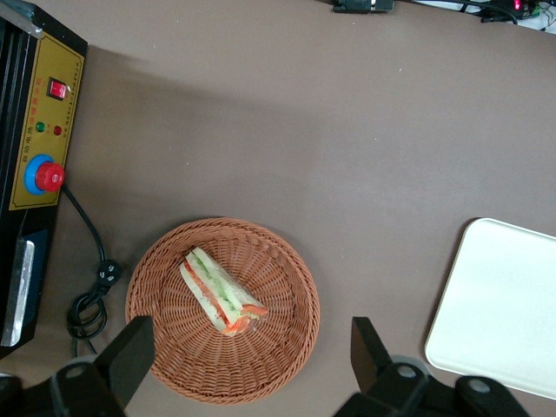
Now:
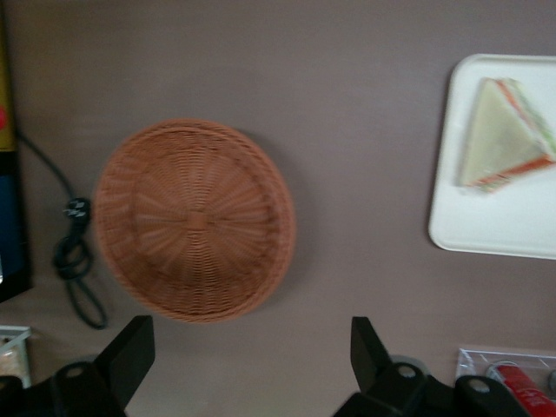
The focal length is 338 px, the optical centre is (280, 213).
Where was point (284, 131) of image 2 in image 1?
[320, 241]
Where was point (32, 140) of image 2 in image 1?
[76, 196]
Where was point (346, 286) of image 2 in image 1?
[345, 383]
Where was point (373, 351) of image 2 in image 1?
on the gripper
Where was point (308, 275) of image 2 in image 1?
[314, 369]
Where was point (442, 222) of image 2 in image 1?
[436, 343]
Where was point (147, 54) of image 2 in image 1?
[212, 147]
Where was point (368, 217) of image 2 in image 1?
[376, 327]
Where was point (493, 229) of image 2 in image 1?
[475, 356]
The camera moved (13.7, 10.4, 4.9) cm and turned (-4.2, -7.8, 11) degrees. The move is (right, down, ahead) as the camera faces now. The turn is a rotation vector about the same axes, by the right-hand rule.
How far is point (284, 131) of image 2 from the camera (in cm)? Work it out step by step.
In image 1: (320, 241)
Lens distortion: small
Corrected for the turn = (320, 241) rotated by (4.2, 7.8, -11) degrees = (370, 204)
Shift in x = 370 − 284 = 86 px
Pixels from centre = 370 − 280 = 90 px
Depth = (focal length × move right − pixels from centre × move ahead) / shift = (338 × 13.7 − 90 × 4.9) / 86 = (4630.6 − 441) / 86 = 4189.6 / 86 = 48.7 cm
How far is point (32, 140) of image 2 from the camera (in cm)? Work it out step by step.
In image 1: (76, 196)
Lens distortion: small
Corrected for the turn = (76, 196) rotated by (4.2, 7.8, -11) degrees = (132, 206)
Shift in x = 132 − 32 = 100 px
Pixels from centre = 132 − 280 = -148 px
Depth = (focal length × move right − pixels from centre × move ahead) / shift = (338 × 13.7 − (-148) × 4.9) / 100 = (4630.6 − (-725.2)) / 100 = 5355.8 / 100 = 53.6 cm
